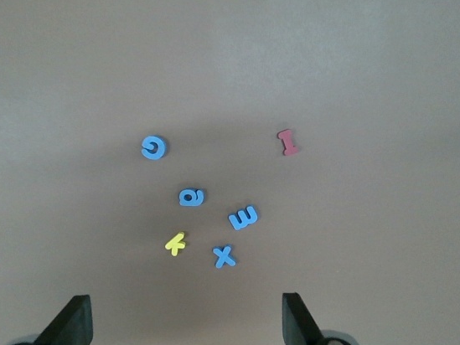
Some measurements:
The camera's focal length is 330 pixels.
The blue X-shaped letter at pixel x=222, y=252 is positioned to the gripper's right.
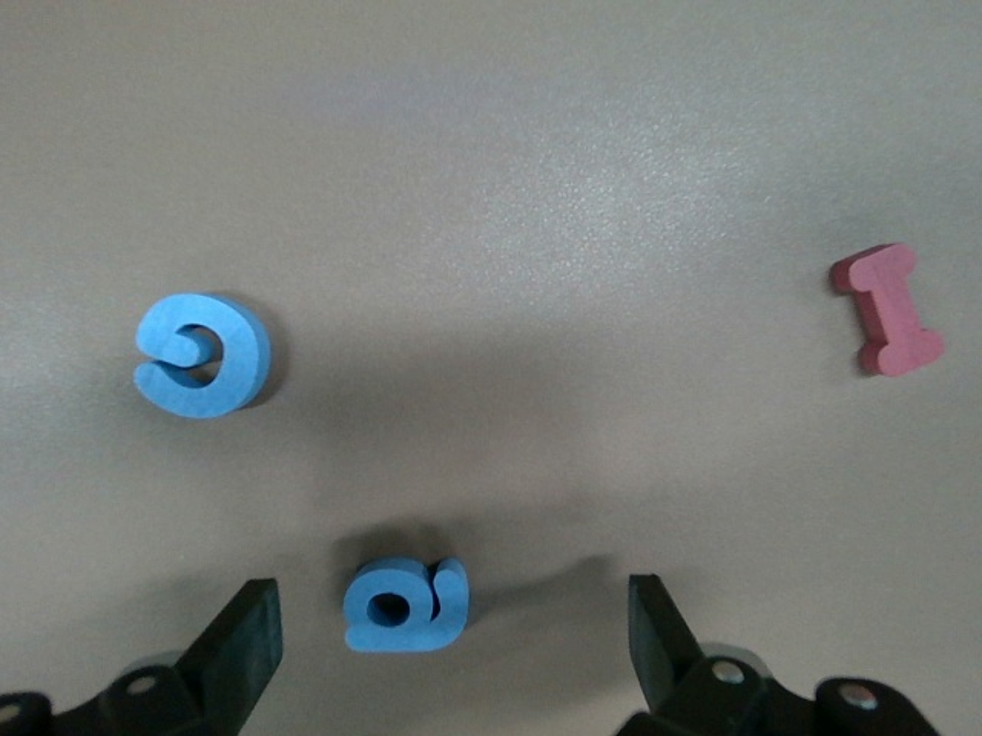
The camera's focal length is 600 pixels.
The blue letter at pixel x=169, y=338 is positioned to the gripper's left.
